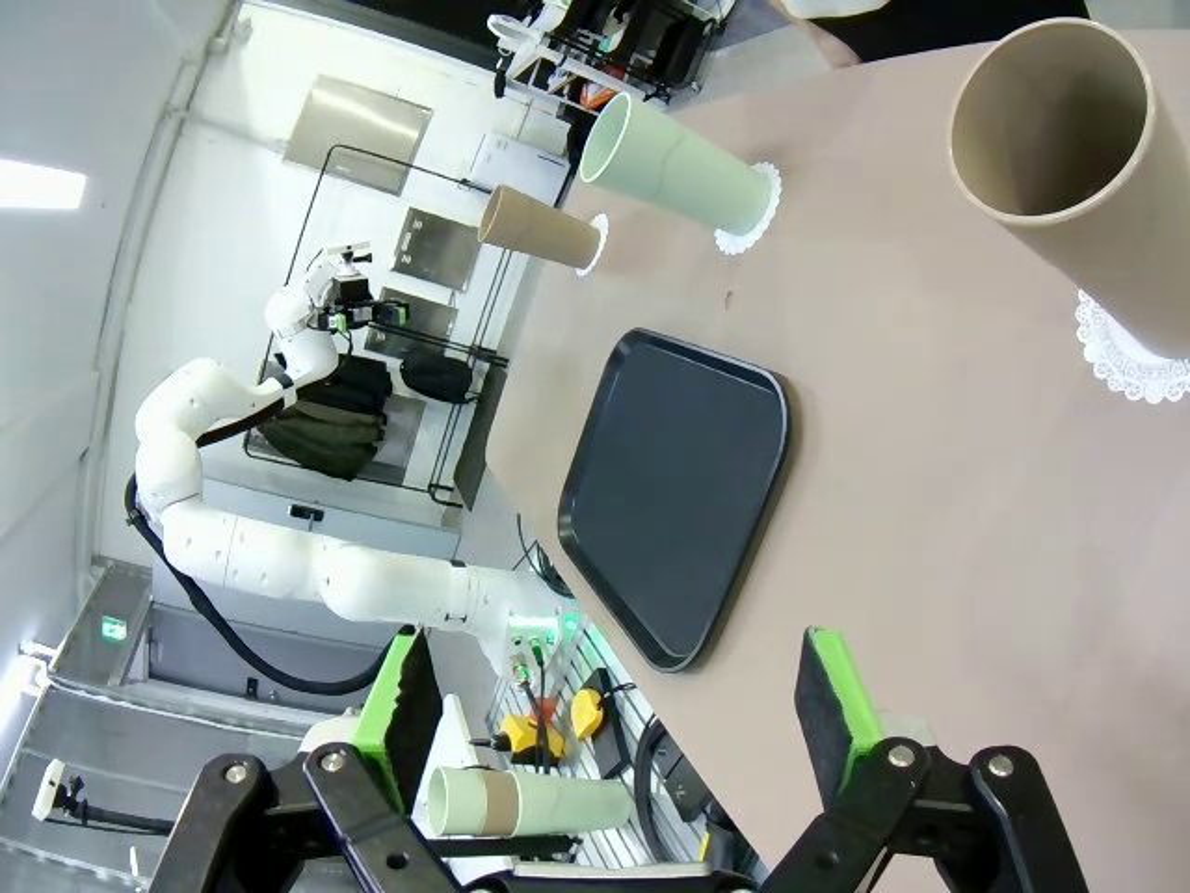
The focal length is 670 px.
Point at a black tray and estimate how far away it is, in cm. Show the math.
Location: (683, 445)
Endpoints: (621, 623), (716, 353)
Span in the image = √((716 − 621)² + (623 − 353)²) = 286 px
Real span ≈ 26.5 cm
Depth = focal length × real span / span in the image = 670 × 26.5 / 286 = 62.1 cm
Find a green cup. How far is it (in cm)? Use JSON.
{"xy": [642, 157], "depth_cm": 50.9}
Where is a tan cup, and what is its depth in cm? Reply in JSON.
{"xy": [523, 224], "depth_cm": 86.5}
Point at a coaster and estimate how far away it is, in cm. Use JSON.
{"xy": [729, 242], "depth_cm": 61.6}
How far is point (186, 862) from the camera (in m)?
0.072
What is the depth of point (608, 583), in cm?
68.1
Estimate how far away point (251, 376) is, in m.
3.900
